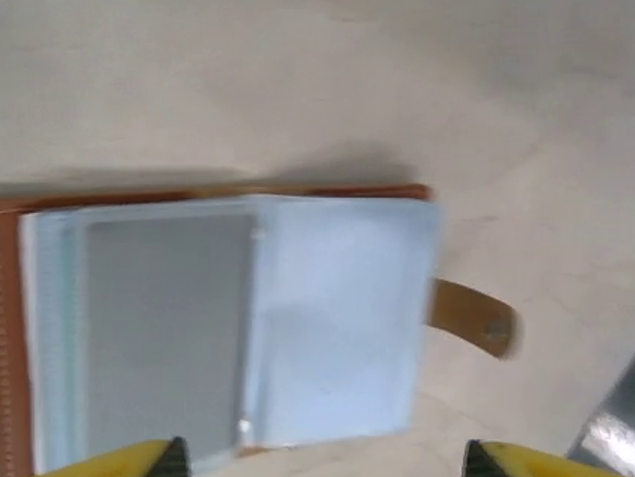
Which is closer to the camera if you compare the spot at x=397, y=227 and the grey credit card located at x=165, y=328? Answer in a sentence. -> It looks like the grey credit card located at x=165, y=328 is nearer.
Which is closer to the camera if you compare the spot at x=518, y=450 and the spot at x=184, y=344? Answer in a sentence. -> It looks like the spot at x=518, y=450 is nearer.
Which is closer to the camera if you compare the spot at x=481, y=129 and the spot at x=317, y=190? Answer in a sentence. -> It looks like the spot at x=317, y=190 is nearer.
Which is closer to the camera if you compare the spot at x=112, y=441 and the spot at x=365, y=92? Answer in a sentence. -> It looks like the spot at x=112, y=441 is nearer.
